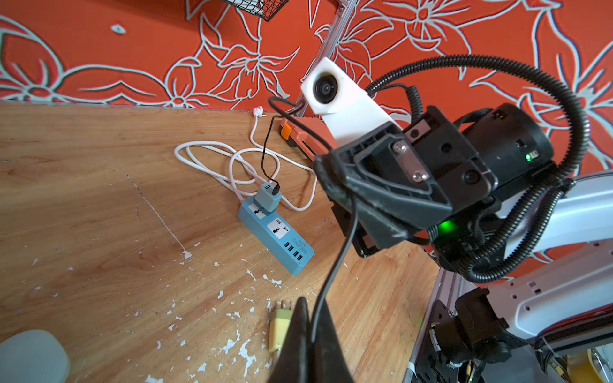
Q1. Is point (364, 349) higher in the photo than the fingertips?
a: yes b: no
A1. b

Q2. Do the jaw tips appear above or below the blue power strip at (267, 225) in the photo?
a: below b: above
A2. a

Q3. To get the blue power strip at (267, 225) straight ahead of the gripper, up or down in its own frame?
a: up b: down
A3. b

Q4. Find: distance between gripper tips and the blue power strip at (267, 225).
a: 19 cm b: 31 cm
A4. b

